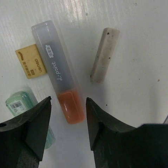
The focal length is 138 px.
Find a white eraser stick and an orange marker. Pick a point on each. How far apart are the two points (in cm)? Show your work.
White eraser stick: pixel (105, 55), depth: about 12.9 cm
Orange marker: pixel (60, 84), depth: about 14.6 cm
Difference in the image plane: about 5.2 cm
Depth difference = 14.6 - 12.9 = 1.7 cm
Distance = sqrt(difference in the image plane^2 + depth difference^2) = sqrt(5.2^2 + 1.7^2) = 5.5 cm
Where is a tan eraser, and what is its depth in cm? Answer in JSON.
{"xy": [31, 62], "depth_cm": 13.9}
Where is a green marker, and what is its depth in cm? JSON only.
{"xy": [23, 103], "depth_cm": 15.5}
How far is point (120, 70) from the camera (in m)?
0.155
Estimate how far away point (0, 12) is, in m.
0.133
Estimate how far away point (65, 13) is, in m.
0.134
